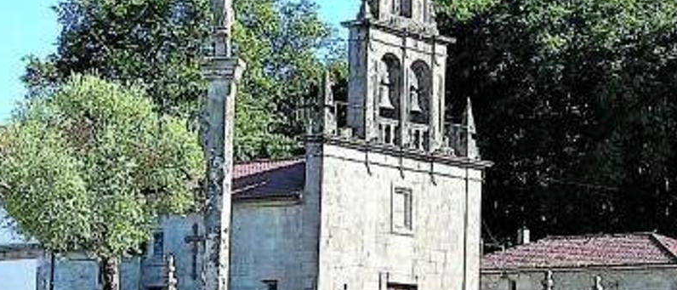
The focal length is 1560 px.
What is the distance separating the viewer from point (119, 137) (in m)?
37.3

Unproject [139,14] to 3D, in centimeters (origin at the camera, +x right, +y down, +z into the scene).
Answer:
(-825, -538, 6481)

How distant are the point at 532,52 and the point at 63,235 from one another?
2850 centimetres

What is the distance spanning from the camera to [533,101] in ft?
197

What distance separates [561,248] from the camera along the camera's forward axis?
49.0 metres

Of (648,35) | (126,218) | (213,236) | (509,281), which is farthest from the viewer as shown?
(648,35)

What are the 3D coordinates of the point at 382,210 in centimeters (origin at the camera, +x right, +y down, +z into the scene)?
(115, 172, 4096)

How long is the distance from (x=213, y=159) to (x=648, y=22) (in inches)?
1731

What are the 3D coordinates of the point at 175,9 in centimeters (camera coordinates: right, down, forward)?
(-677, -562, 6509)

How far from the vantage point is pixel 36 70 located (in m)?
66.2

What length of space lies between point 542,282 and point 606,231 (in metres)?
12.5

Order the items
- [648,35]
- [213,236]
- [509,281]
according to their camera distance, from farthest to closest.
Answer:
[648,35] → [509,281] → [213,236]

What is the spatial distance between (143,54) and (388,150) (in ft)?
84.7

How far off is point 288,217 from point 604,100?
804 inches

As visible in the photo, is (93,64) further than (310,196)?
Yes

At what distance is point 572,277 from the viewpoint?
47.3 m

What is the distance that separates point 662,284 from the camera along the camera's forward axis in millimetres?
45578

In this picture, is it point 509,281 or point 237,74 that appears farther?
point 509,281

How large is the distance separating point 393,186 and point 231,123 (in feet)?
78.1

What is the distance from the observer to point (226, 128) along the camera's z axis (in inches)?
688

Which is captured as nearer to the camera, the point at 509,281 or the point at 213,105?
the point at 213,105

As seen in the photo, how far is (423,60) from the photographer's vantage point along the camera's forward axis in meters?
42.2

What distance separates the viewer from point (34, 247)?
1750 inches
